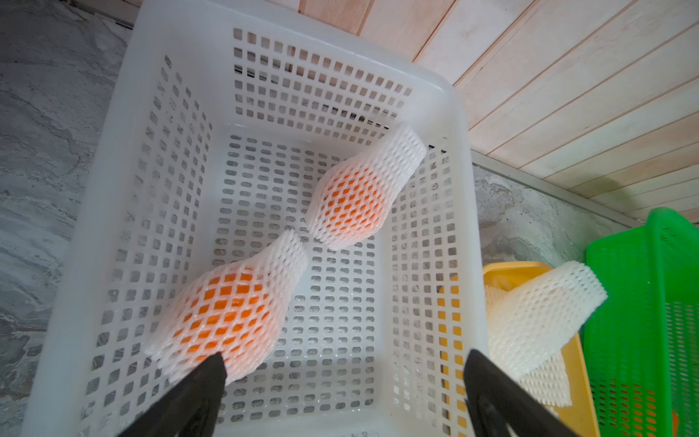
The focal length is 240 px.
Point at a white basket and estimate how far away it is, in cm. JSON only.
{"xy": [251, 96], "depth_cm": 22.8}
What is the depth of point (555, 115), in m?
0.326
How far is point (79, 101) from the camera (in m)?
0.223
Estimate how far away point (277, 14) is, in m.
0.183
